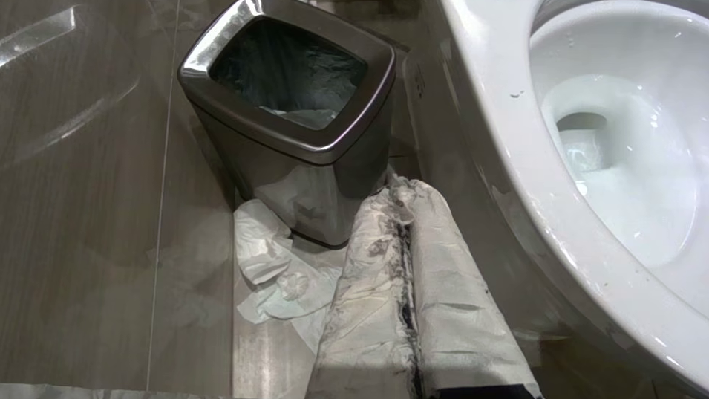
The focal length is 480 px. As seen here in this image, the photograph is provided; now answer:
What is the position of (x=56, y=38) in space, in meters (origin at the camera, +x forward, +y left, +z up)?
(0.353, 0.214, 0.115)

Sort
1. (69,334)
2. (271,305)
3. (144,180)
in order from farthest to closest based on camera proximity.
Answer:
1. (271,305)
2. (144,180)
3. (69,334)

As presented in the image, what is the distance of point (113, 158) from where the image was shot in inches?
16.60

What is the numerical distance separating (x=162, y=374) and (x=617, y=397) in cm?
59.9

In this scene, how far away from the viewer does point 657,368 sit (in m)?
0.309

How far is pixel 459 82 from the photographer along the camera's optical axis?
0.413 metres

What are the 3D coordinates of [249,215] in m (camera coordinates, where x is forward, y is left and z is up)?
(0.757, 0.163, -0.025)

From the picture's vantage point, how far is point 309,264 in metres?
0.739

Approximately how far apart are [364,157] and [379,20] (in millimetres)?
501

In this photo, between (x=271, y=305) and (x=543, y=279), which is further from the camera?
(x=271, y=305)

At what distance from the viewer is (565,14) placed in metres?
0.492

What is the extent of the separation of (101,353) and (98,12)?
0.283 meters

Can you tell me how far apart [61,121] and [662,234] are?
0.552 meters

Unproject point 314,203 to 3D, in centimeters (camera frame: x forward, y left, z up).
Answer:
(64.3, 5.3, -0.5)

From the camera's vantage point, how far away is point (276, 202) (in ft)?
2.292

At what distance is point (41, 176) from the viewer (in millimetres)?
323

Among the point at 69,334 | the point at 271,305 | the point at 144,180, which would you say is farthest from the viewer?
the point at 271,305

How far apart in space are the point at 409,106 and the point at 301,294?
1.284 feet

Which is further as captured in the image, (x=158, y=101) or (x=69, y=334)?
(x=158, y=101)

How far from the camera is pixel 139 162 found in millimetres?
471

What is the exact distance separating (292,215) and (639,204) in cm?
44.3

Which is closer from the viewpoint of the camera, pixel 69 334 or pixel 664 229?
pixel 69 334

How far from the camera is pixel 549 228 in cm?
33.7
